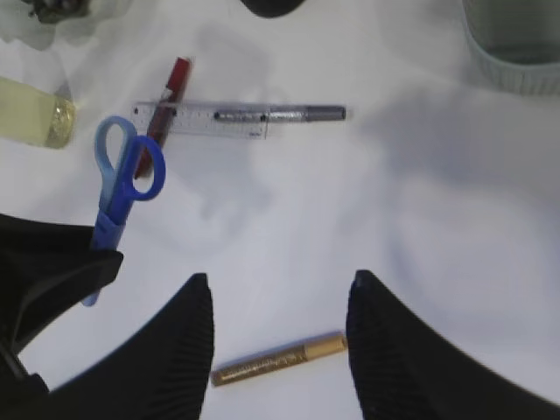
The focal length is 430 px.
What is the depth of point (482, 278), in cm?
30.7
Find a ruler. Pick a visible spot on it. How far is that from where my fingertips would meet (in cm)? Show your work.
Where the fingertips would meet: at (277, 283), depth ≈ 12.1 cm
Ruler: at (195, 117), depth ≈ 42.2 cm
Forward = object depth - fingertip depth = 42.2 - 12.1 = 30.1 cm
Right of the fingertips ≈ -8.3 cm
Down from the fingertips ≈ -9.9 cm
Total distance = √(forward² + right² + down²) = √(30.1² + (-8.3)² + (-9.9)²) = 32.8 cm
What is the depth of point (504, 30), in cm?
31.4
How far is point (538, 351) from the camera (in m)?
0.288
